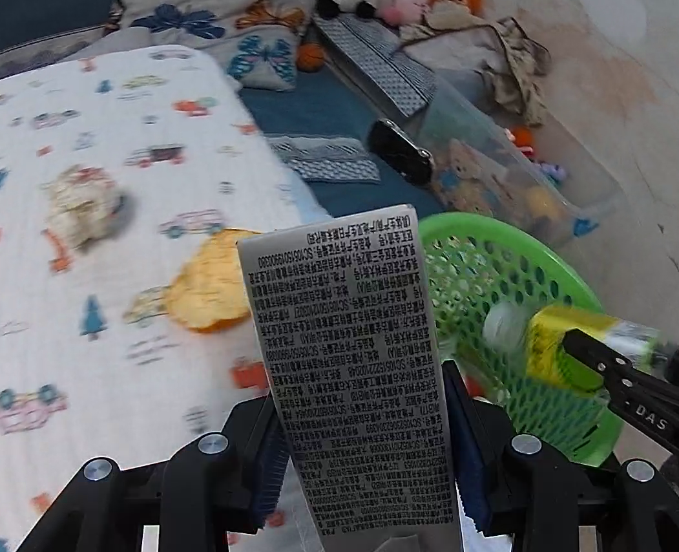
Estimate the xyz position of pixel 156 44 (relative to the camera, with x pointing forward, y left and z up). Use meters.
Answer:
(0.811, 0.476, 0.580)

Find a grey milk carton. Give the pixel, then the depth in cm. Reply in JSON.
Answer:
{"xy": [355, 387], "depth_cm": 8.9}

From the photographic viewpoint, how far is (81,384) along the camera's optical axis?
0.632 ft

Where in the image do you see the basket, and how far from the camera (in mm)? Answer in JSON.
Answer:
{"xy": [497, 245], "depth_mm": 403}

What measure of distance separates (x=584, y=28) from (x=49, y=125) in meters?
1.030

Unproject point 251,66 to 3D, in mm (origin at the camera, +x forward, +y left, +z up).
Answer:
(919, 237, 543)

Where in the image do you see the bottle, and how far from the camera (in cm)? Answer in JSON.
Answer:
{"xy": [547, 341], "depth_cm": 25.1}

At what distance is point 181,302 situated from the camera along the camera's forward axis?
0.232 meters

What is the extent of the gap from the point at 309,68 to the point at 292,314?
1.178m

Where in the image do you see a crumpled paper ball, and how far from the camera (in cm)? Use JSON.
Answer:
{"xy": [83, 212], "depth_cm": 21.3}

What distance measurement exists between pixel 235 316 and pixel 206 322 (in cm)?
1.9

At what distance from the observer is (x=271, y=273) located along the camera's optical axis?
0.290 feet

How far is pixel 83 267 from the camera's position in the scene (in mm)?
234

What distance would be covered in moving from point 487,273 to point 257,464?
1.311ft

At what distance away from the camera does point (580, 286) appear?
14.70 inches

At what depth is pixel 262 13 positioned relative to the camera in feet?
3.057

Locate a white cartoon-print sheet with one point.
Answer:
(12, 284)

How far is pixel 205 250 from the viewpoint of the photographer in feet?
0.832

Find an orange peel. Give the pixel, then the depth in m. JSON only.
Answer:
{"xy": [206, 297], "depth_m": 0.240}

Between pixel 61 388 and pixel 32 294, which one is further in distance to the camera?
pixel 32 294

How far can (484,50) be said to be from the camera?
823 millimetres

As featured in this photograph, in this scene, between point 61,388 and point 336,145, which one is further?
point 336,145

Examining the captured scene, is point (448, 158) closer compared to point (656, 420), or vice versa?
point (656, 420)
